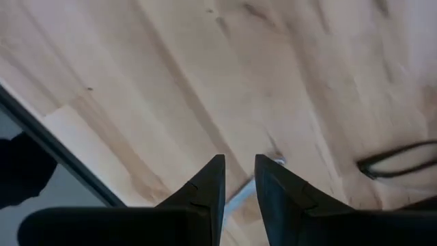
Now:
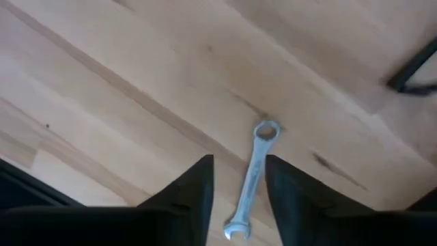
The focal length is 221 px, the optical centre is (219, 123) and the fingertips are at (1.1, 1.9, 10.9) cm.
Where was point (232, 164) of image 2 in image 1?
[237, 174]
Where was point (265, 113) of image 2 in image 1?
[280, 152]
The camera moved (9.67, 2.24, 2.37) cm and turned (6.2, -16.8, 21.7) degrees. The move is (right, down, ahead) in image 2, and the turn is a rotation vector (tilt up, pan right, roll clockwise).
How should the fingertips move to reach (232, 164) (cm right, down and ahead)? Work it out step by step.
Match in image 1: (237, 174)
Lens distortion: small
With the camera's turn undone = (237, 174) rotated by (-6.2, 16.8, -21.7) degrees = (331, 180)
Disparity in x = 331 - 232 = 99 px
Pixels from centre = 331 - 219 = 112 px
Depth = (focal length × move right - pixels from centre × move ahead) / disparity = (221 × 9.67 - 112 × 2.37) / 99 = (2137.07 - 265.44) / 99 = 1871.63 / 99 = 18.9 cm
Right of the camera = (x - centre x) × depth / focal length = (232 - 219) × 18.9 / 221 = 1.1 cm
Down from the camera = (y - centre y) × depth / focal length = (164 - 123) × 18.9 / 221 = 3.5 cm
From the fingertips = (right, down, depth) - fingertips = (1.1, 3.5, 18.9) - (1.1, 1.9, 10.9) = (0.0, 1.6, 8.0) cm
Would the fingertips close on that exact spot? no
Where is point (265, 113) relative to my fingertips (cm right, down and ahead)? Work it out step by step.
Match in image 1: (280, 152)
Lens distortion: small
With the camera's turn undone = (280, 152) rotated by (-6.2, 16.8, -21.7) degrees = (371, 140)
Disparity in x = 371 - 265 = 106 px
Pixels from centre = 371 - 219 = 152 px
Depth = (focal length × move right - pixels from centre × move ahead) / disparity = (221 × 9.67 - 152 × 2.37) / 106 = (2137.07 - 360.24) / 106 = 1776.83 / 106 = 16.8 cm
Right of the camera = (x - centre x) × depth / focal length = (265 - 219) × 16.8 / 221 = 3.5 cm
Down from the camera = (y - centre y) × depth / focal length = (113 - 123) × 16.8 / 221 = -0.8 cm
From the fingertips = (right, down, depth) - fingertips = (3.5, -0.8, 16.8) - (1.1, 1.9, 10.9) = (2.4, -2.7, 5.9) cm
Would the fingertips close on that exact spot? no
